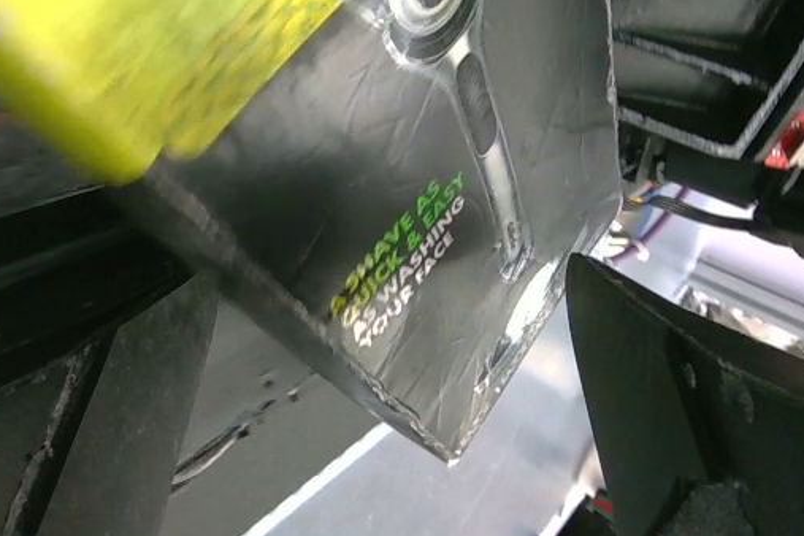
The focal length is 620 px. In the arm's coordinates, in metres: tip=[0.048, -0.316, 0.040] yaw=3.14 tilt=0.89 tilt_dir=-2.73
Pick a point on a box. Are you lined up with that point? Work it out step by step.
Box: pixel (400, 181)
Where the gripper would land if lowered vertically: (385, 276)
Error right in the image ≈ -0.017 m, ignoring height (the point only appears right of the landing spot because of the viewpoint)
Error up in the image ≈ 0.041 m
Image right, in the arm's axes = (cos(yaw), sin(yaw)) = (cos(3.14), sin(3.14)) = (-1.000, 0.002)
Image up, in the arm's axes = (-sin(yaw), cos(yaw)) = (-0.002, -1.000)
Move = error right × image right + error up × image up = -0.017 × (-1.000, 0.002) + 0.041 × (-0.002, -1.000) = (0.017, -0.041) m
Target = tip + move = (0.048, -0.316) + (0.017, -0.041) = (0.065, -0.357) m
Distance to move = √(0.017² + (-0.041)²) = 0.044 m
Lined up (within 0.02 m)? 0.044 ≥ 0.02, so no
